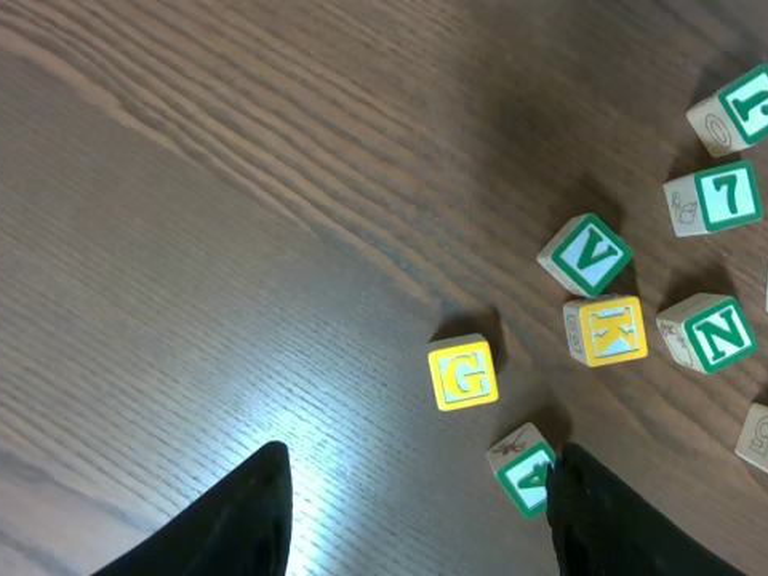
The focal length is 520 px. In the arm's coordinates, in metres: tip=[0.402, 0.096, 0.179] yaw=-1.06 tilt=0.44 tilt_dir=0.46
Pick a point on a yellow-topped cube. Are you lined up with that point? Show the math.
Yellow-topped cube: pixel (461, 360)
Going straight down, the gripper lands at: (405, 346)
Error right in the picture ≈ 0.027 m
Error up in the picture ≈ -0.003 m
Picture right, in the arm's axes = (cos(yaw), sin(yaw)) = (cos(-1.06), sin(-1.06)) = (0.489, -0.872)
Picture up, in the arm's axes = (-sin(yaw), cos(yaw)) = (0.872, 0.489)
Move = error right × picture right + error up × picture up = 0.027 × (0.489, -0.872) + (-0.003) × (0.872, 0.489) = (0.011, -0.025) m
Target = tip + move = (0.402, 0.096) + (0.011, -0.025) = (0.413, 0.071) m
Length of the move = √(0.011² + (-0.025)²) = 0.027 m
Lined up (within 0.02 m)? 0.027 ≥ 0.02, so no
